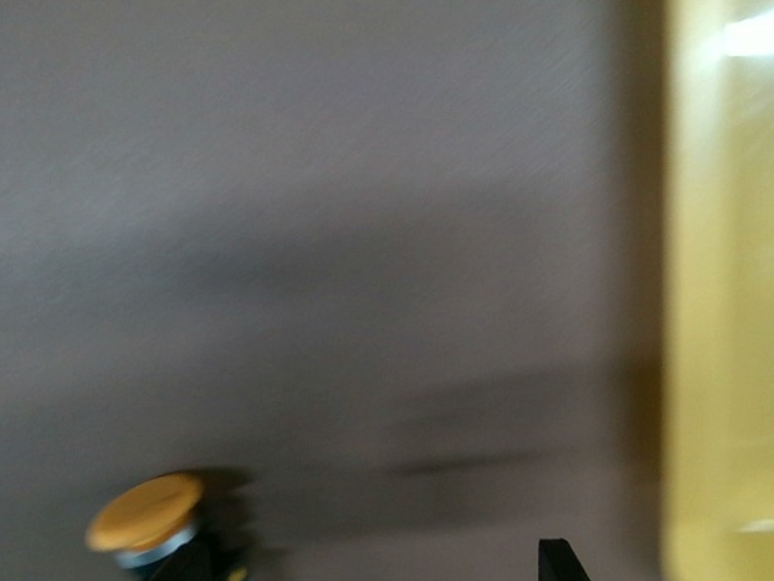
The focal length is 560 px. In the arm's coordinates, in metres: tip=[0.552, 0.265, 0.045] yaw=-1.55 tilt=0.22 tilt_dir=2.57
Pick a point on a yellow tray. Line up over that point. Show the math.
Yellow tray: pixel (768, 118)
Spot straight below the gripper: (397, 468)
Gap right in the picture: about 0.112 m
Gap up in the picture: about 0.122 m
Picture right, in the arm's axes = (cos(yaw), sin(yaw)) = (cos(-1.55), sin(-1.55)) = (0.021, -1.000)
Picture up, in the arm's axes = (-sin(yaw), cos(yaw)) = (1.000, 0.021)
Move = gap right * picture right + gap up * picture up = 0.112 * (0.021, -1.000) + 0.122 * (1.000, 0.021) = (0.124, -0.109) m
Target = tip + move = (0.552, 0.265) + (0.124, -0.109) = (0.676, 0.156) m
Length of the move = sqrt(0.124^2 + (-0.109)^2) = 0.165 m
Already lined up (within 0.02 m)? 0.165 >= 0.02, so no
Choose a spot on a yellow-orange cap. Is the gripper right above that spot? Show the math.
Yellow-orange cap: pixel (147, 514)
Spot straight below the gripper: (397, 468)
Gap right in the picture: about -0.088 m
Gap up in the picture: about -0.010 m
Picture right, in the arm's axes = (cos(yaw), sin(yaw)) = (cos(-1.55), sin(-1.55)) = (0.021, -1.000)
Picture up, in the arm's axes = (-sin(yaw), cos(yaw)) = (1.000, 0.021)
Move = gap right * picture right + gap up * picture up = -0.088 * (0.021, -1.000) + (-0.010) * (1.000, 0.021) = (-0.012, 0.088) m
Target = tip + move = (0.552, 0.265) + (-0.012, 0.088) = (0.540, 0.353) m
Length of the move = sqrt((-0.012)^2 + 0.088^2) = 0.089 m
Lined up (within 0.02 m)? 0.089 >= 0.02, so no
